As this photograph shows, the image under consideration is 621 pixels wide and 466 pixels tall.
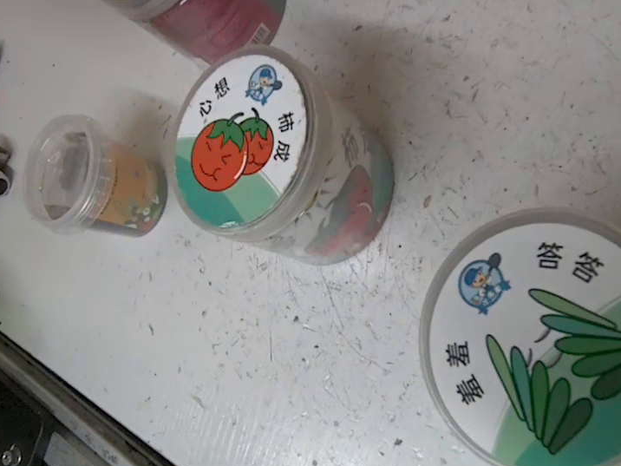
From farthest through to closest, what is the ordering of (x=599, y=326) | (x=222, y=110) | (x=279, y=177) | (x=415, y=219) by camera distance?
(x=415, y=219) > (x=222, y=110) > (x=279, y=177) > (x=599, y=326)

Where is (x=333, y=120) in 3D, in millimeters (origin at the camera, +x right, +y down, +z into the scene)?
(11, -46, 265)

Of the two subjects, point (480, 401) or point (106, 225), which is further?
point (106, 225)

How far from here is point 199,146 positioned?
27.8cm

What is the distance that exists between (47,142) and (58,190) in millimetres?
34

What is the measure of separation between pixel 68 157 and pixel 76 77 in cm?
13.3

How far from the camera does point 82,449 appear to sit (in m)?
0.40

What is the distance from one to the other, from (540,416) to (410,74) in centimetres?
20.0

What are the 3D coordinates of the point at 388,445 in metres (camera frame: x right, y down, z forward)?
(0.041, 0.102, 0.290)

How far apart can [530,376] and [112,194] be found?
26.7 centimetres

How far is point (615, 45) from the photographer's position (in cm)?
27.6

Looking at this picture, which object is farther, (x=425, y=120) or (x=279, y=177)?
(x=425, y=120)

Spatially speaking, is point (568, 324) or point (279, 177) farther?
point (279, 177)

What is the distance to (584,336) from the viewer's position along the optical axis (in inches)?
7.06

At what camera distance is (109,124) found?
44.5 centimetres

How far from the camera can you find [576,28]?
0.29 metres

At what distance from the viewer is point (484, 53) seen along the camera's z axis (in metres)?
0.31

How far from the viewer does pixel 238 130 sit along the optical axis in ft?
0.88

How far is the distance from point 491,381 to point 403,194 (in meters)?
0.14

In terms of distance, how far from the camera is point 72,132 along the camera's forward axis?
1.206 ft

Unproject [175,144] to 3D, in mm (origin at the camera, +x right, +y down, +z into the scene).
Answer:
(-64, -39, 286)

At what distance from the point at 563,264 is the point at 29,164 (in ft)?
1.10

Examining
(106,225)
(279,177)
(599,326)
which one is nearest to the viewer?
(599,326)
